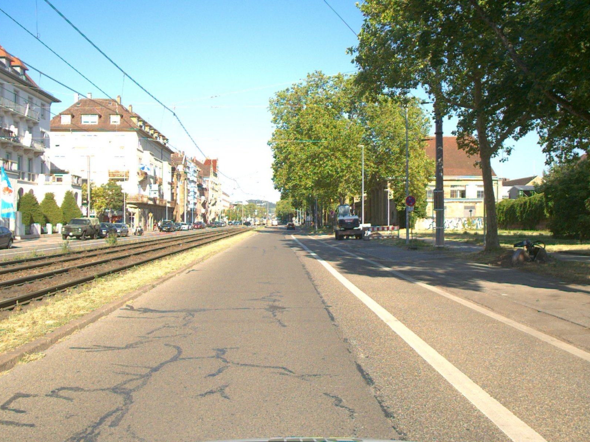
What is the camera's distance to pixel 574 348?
7820 mm

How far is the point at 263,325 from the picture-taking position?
8790 mm

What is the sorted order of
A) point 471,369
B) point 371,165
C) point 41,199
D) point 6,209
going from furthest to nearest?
point 41,199 > point 371,165 > point 6,209 > point 471,369

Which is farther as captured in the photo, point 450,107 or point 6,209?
point 6,209

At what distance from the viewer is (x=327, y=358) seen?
6.67 meters

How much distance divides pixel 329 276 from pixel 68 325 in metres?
9.83

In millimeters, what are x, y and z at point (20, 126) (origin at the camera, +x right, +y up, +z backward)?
(-30354, 9994, -65169)

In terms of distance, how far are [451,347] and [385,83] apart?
18008 mm

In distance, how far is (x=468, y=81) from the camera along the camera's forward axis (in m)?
26.2

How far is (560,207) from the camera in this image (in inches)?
1724

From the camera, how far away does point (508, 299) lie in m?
12.4

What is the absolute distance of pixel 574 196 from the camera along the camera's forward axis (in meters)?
43.1

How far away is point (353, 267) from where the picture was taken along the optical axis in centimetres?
2083

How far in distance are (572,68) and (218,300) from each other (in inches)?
411

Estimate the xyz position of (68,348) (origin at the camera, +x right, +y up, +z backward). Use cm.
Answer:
(-265, -142, -692)

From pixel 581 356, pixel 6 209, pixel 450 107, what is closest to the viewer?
pixel 581 356

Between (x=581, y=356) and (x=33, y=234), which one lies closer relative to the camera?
(x=581, y=356)

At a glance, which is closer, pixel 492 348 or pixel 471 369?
pixel 471 369

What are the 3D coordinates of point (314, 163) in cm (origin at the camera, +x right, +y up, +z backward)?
(209, 585, -6320)

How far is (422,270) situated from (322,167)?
4171 centimetres

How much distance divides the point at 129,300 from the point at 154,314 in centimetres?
158

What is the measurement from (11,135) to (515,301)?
62.0 metres

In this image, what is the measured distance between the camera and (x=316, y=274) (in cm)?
1740
